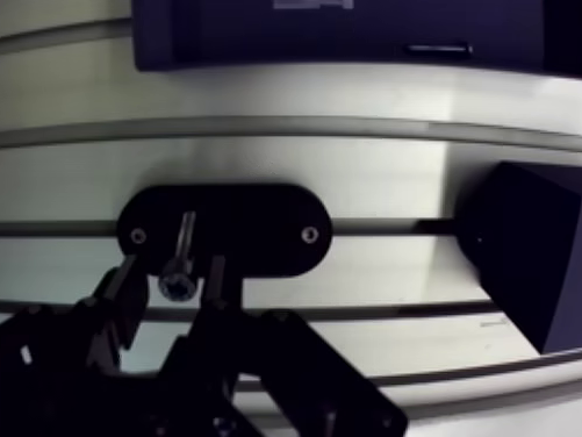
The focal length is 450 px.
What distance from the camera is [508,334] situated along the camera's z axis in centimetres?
25.4

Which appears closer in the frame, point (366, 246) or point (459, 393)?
point (366, 246)

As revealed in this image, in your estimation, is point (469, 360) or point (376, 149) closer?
point (376, 149)

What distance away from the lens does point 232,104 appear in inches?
7.83

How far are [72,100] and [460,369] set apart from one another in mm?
272

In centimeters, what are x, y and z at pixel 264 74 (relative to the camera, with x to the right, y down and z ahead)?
(-1.2, -6.6, 19.6)

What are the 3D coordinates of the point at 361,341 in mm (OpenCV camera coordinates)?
(41, 69, 245)

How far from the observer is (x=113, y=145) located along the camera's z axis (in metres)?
0.201

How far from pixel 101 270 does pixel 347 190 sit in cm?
13.4

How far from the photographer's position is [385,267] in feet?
0.759

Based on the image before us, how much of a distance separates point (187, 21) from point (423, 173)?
0.134 meters

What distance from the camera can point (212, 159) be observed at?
207 mm

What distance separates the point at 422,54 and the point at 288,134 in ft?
0.244

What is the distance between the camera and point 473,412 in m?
0.265

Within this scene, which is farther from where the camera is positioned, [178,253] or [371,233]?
[371,233]

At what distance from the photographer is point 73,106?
0.631 feet

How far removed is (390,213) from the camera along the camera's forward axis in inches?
8.73

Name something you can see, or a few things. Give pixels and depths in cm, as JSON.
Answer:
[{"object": "flat dark block", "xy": [336, 42], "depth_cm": 18.7}, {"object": "dark blue cube", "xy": [557, 262], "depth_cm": 16.6}, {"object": "black oval plate", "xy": [254, 233], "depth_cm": 20.6}]
